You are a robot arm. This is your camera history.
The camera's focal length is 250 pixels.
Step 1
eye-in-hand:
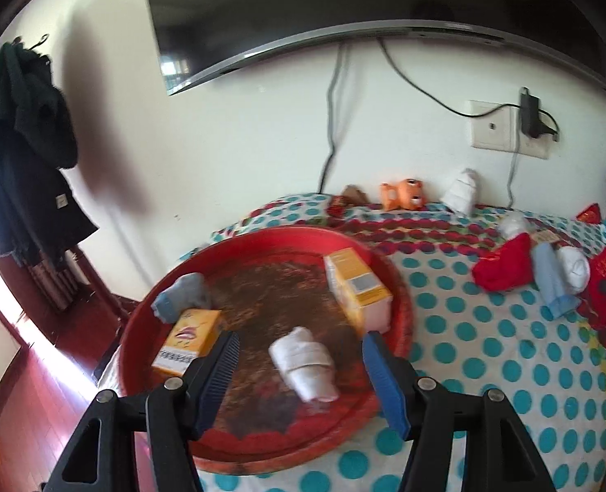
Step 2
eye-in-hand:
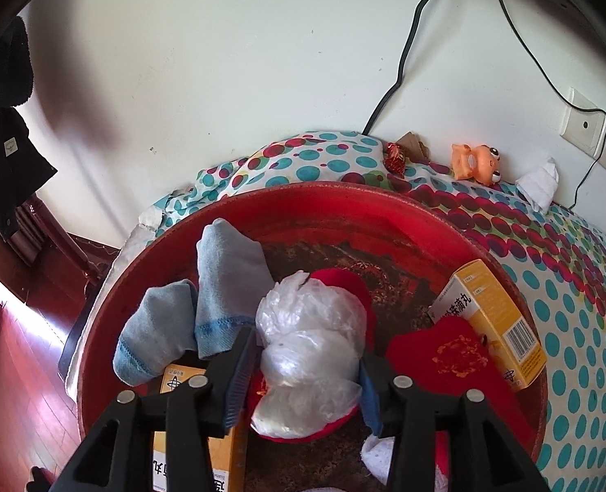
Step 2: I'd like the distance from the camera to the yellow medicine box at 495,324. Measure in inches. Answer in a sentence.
From the lens, the yellow medicine box at 495,324 is about 4.2 in away.

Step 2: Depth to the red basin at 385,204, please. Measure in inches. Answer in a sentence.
The range from the camera to the red basin at 385,204 is 8.3 in.

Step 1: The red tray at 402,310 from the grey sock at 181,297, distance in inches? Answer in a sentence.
A string stretched from the red tray at 402,310 to the grey sock at 181,297 would measure 9.5 in.

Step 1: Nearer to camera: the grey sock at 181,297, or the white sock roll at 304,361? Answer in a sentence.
The nearer to the camera, of the grey sock at 181,297 and the white sock roll at 304,361, is the white sock roll.

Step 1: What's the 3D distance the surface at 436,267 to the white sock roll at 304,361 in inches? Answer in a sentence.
The surface at 436,267 and the white sock roll at 304,361 sit about 8.4 in from each other.

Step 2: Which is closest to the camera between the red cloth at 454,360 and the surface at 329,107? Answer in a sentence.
Comparing how far the red cloth at 454,360 and the surface at 329,107 are from the camera, the nearer is the red cloth at 454,360.

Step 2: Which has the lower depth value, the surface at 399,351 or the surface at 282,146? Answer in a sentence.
Comparing the surface at 399,351 with the surface at 282,146, the nearer to the camera is the surface at 399,351.

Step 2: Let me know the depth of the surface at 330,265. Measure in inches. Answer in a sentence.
Along the camera's viewing axis, the surface at 330,265 is 8.2 in out.

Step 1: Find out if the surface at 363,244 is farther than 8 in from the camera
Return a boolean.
true

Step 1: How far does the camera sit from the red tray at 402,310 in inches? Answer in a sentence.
The z-distance from the camera to the red tray at 402,310 is 8.1 in.

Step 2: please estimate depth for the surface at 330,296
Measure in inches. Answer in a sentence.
The surface at 330,296 has a depth from the camera of 4.0 in.

